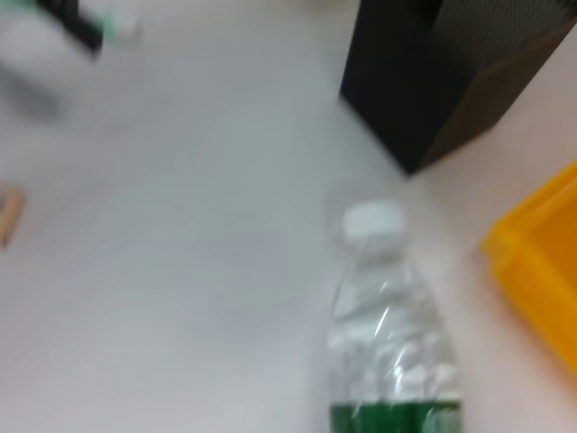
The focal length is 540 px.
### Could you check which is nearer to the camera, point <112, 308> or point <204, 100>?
I'd say point <112, 308>.

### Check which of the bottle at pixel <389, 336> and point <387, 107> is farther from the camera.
I'd go with point <387, 107>.

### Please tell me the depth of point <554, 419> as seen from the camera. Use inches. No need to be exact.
Close to 11 inches.

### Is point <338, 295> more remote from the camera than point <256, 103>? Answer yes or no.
no

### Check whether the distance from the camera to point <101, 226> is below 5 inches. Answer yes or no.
no

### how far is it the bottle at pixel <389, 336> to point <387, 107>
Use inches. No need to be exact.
Around 5 inches.

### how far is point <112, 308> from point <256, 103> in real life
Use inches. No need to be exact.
6 inches

